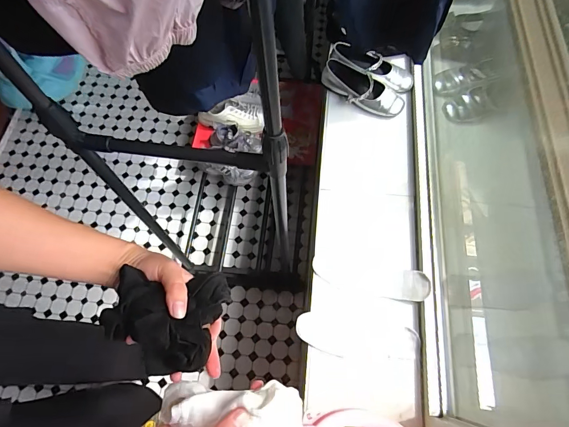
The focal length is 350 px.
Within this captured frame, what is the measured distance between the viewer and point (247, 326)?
1.08 metres

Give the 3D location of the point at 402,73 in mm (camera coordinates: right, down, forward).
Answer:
(320, -379, 961)

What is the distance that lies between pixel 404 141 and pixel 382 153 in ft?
0.21

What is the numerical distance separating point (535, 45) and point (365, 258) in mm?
949

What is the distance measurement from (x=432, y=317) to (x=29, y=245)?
27.04 inches

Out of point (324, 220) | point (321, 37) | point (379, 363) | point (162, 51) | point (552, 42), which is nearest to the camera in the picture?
point (162, 51)

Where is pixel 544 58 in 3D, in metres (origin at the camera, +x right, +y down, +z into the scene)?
(0.818, -0.487, 1.114)

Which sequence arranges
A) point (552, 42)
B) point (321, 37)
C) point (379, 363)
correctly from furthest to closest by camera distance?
point (321, 37), point (552, 42), point (379, 363)

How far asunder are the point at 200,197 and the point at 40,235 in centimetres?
92.2

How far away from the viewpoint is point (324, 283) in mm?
763

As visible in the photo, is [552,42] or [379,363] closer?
[379,363]

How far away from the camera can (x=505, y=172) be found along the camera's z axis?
873 mm

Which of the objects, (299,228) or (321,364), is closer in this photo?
(321,364)

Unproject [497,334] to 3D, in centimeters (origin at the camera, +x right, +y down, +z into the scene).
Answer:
(43.4, 24.6, 72.2)

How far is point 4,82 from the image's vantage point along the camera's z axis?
122.2 centimetres

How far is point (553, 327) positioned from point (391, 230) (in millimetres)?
366

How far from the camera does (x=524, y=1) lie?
1.08 metres

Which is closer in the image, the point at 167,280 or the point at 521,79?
the point at 167,280

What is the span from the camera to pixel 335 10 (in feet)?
3.25

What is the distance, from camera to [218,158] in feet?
1.54

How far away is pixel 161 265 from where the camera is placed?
0.36 meters

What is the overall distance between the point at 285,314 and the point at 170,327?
806mm

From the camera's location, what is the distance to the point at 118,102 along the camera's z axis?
1440 millimetres
